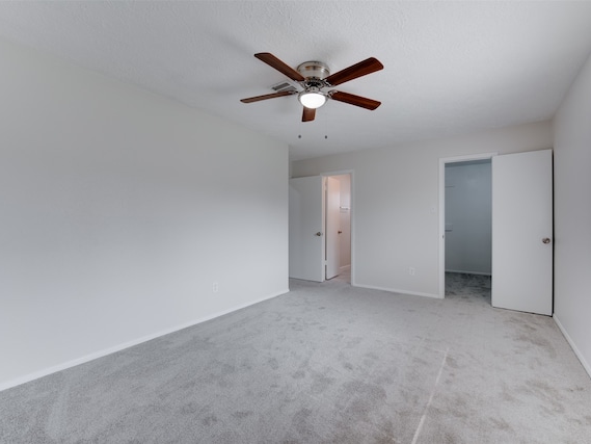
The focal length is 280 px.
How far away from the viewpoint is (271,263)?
4083mm

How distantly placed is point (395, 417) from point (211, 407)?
42.9 inches

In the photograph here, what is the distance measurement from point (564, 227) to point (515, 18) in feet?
7.03

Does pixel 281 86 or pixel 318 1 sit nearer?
pixel 318 1

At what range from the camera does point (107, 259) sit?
2.39 m

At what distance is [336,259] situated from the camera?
221 inches

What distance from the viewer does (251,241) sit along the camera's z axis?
377 centimetres

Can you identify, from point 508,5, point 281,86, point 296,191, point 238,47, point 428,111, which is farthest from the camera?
point 296,191

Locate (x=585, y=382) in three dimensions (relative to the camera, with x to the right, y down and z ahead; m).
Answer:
(2.00, 1.10, 1.85)

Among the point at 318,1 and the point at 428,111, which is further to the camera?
the point at 428,111

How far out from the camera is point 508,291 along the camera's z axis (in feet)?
11.1

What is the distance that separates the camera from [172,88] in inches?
103

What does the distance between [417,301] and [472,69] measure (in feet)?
9.38

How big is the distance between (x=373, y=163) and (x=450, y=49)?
103 inches

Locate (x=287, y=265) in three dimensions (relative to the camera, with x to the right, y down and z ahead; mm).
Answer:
(-122, 687, 4373)

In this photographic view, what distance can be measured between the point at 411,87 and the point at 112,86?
2.63 meters

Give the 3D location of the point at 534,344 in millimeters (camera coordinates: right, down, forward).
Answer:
(2153, 1102, 2428)

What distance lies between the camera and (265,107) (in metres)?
2.97

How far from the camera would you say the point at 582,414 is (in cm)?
155

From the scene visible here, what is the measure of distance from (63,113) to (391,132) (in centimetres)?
348

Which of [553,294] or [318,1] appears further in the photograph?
[553,294]

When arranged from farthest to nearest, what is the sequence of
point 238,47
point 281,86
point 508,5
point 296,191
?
point 296,191 > point 281,86 > point 238,47 > point 508,5

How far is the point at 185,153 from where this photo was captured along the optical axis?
9.76 ft
